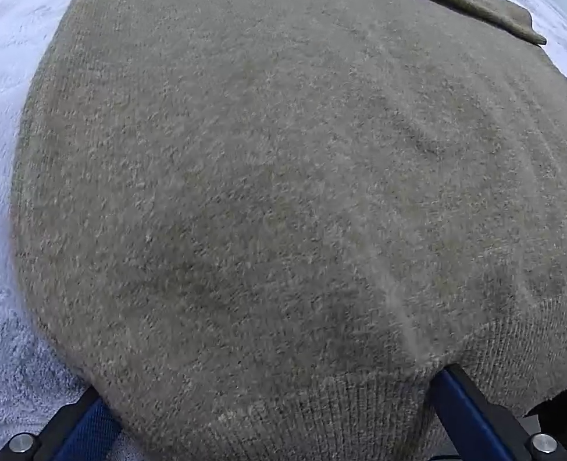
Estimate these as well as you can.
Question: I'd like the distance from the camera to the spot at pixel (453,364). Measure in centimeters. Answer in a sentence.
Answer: The spot at pixel (453,364) lies at roughly 9.3 centimeters from the camera.

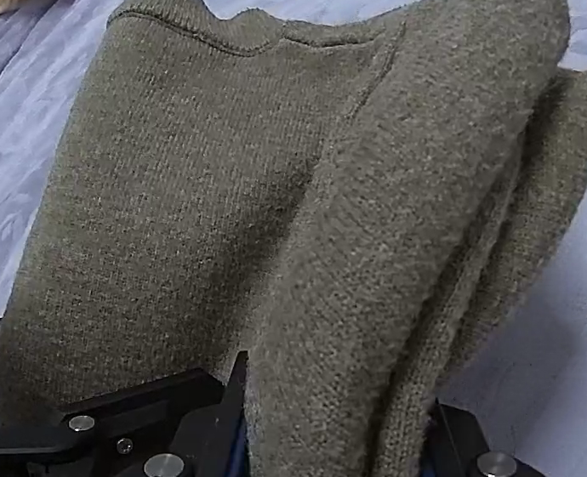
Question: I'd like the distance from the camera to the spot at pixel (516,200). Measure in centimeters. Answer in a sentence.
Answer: The spot at pixel (516,200) lies at roughly 9.6 centimeters from the camera.

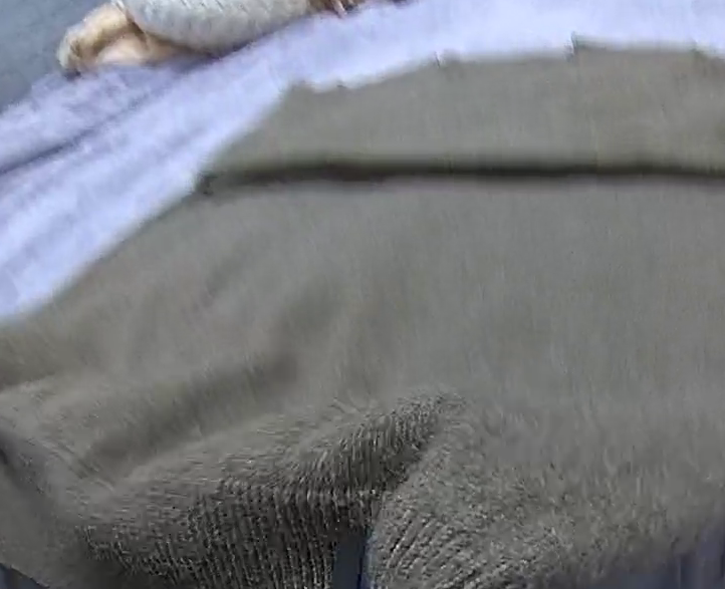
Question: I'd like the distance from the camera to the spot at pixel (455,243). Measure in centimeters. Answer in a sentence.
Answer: The spot at pixel (455,243) lies at roughly 27.6 centimeters from the camera.

